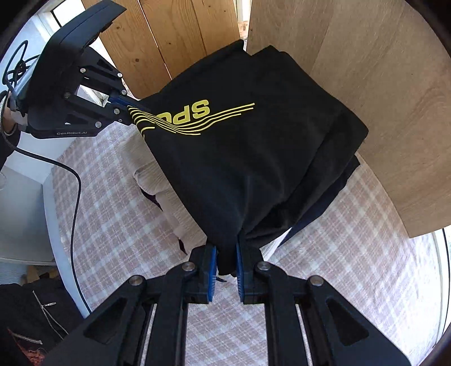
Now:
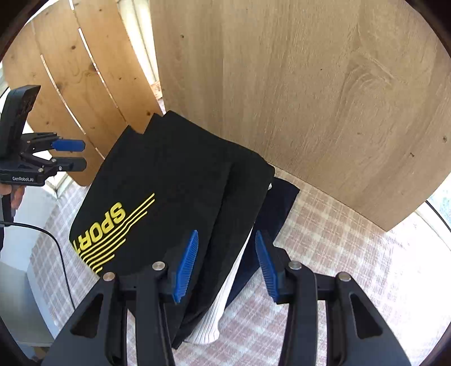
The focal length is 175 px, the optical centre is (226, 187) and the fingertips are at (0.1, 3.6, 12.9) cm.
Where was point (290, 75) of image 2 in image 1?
[385, 67]
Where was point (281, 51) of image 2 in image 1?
[385, 43]
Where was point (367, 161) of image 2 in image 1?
[419, 165]
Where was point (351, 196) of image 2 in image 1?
[395, 190]
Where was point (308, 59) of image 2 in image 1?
[404, 62]
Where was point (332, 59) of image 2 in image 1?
[423, 71]
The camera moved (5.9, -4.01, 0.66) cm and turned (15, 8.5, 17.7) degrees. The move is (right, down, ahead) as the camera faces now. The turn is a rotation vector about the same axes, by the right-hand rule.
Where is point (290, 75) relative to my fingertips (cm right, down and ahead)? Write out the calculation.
Same point in image 1: (385, 67)
Lens distortion: too large to triangulate
Depth ≈ 18.1 cm
Right of the camera ≈ 8.3 cm
Down from the camera ≈ -14.5 cm
Offset = (right, down, depth) - fingertips = (8.3, -14.5, 18.1) - (0.1, 3.6, 12.9) = (8.2, -18.1, 5.2) cm
If I closed now, would that point be between the fingertips? no
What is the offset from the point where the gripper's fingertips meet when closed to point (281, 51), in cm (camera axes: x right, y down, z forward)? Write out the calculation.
Same point in image 1: (385, 43)
Lens distortion: too large to triangulate
Depth ≈ 16.1 cm
Right of the camera ≈ 7.0 cm
Down from the camera ≈ -17.3 cm
Offset = (right, down, depth) - fingertips = (7.0, -17.3, 16.1) - (0.1, 3.6, 12.9) = (6.9, -20.9, 3.2) cm
If I closed now, would that point be between the fingertips? no
